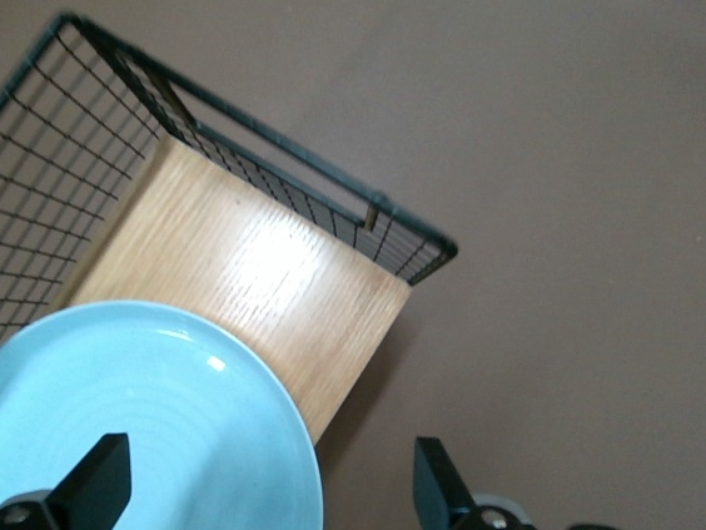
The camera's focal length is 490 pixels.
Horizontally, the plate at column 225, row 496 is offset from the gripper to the left.
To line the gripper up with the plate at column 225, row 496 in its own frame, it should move 0.028 metres left and 0.055 metres down.
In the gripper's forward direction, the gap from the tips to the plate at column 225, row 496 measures 0.061 metres.
